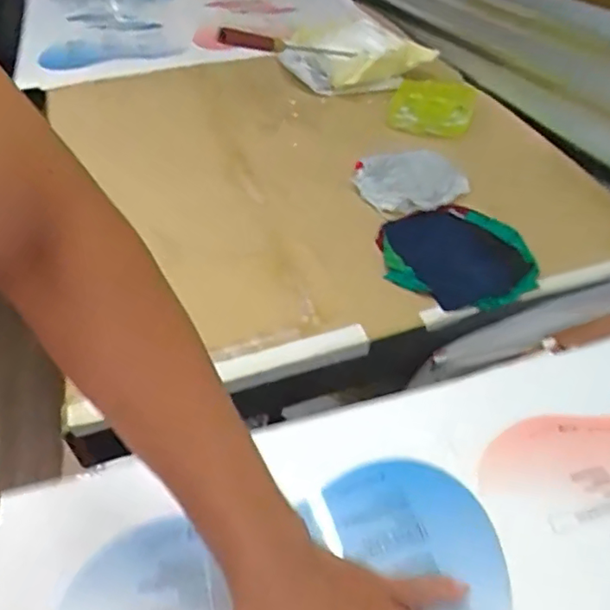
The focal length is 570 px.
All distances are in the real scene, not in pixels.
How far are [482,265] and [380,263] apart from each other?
121mm

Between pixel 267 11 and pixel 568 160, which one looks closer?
pixel 568 160

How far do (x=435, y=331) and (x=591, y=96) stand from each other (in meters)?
0.53

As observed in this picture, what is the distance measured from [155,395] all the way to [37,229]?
0.328 feet

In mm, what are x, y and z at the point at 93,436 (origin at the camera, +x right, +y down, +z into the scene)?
(-198, 124, 532)

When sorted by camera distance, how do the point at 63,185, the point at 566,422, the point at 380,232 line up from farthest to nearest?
the point at 380,232 > the point at 566,422 > the point at 63,185

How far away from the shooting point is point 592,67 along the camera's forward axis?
0.83m

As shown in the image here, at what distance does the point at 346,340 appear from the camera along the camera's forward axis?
598mm

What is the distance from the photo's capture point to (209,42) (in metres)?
1.11

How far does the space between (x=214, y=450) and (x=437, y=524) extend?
20.4 centimetres

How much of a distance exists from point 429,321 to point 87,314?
0.41 meters

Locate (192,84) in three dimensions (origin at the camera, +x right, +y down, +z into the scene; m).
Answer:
(-0.215, -0.421, 1.082)

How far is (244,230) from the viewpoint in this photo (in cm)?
76.1

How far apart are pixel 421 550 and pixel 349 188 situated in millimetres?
494

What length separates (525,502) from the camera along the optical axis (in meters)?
0.43

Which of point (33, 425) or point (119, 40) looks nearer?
point (119, 40)

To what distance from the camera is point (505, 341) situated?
2.094 ft

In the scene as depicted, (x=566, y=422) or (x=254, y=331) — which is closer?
(x=566, y=422)

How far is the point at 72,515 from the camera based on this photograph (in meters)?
0.42

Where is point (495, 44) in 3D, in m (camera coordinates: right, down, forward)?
(0.342, -0.468, 1.018)

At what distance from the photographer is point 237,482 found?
1.017ft

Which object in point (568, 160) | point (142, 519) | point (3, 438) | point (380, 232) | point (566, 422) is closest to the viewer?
point (142, 519)

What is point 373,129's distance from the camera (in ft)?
2.87
